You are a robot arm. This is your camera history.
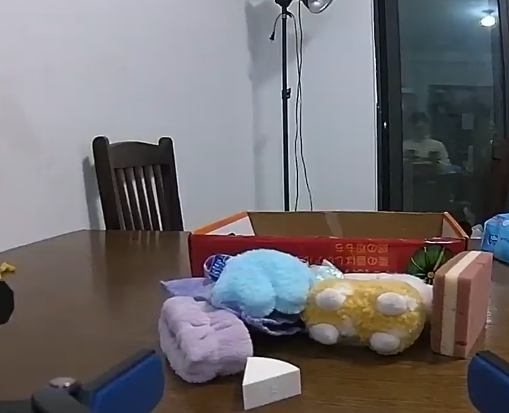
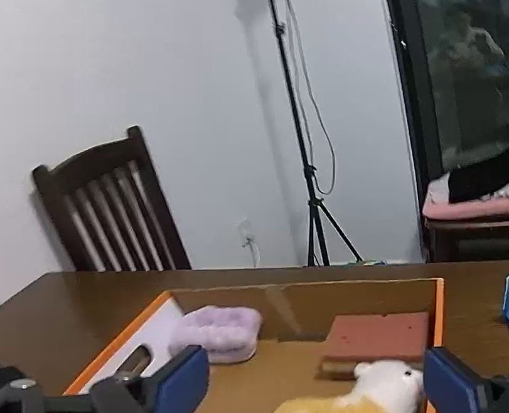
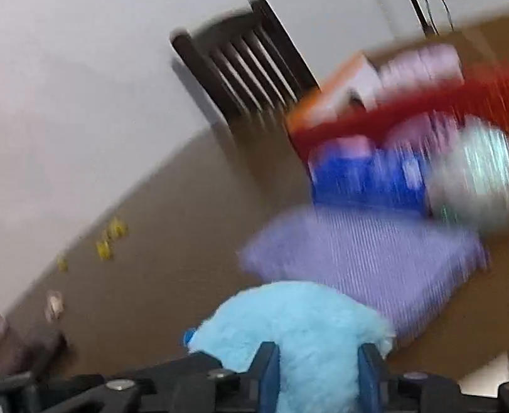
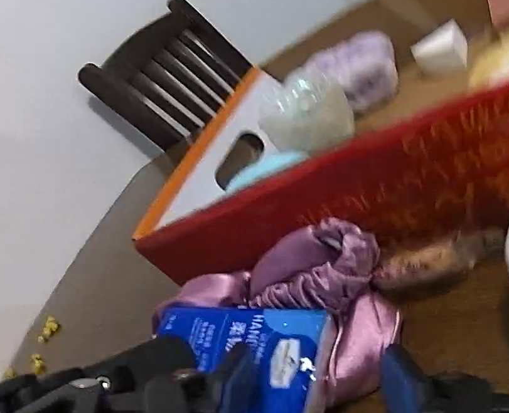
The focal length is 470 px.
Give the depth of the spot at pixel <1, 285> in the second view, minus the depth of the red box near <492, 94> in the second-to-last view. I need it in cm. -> 59.1 cm.
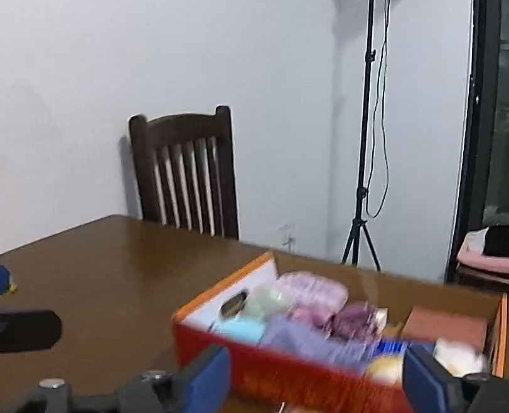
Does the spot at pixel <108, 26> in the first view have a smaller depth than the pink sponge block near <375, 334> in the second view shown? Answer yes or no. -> No.
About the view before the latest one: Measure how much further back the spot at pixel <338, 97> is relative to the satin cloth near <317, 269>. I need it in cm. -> Around 12.7 cm.
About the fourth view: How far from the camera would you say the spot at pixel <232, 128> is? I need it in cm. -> Around 35.4 cm.
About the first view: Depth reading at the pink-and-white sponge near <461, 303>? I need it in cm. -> Around 32.5 cm.
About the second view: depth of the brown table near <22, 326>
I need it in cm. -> Around 73.6 cm.
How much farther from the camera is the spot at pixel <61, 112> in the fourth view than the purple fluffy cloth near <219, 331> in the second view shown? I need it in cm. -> 35.2 cm.
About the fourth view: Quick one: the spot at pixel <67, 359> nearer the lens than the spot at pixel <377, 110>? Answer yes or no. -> No.
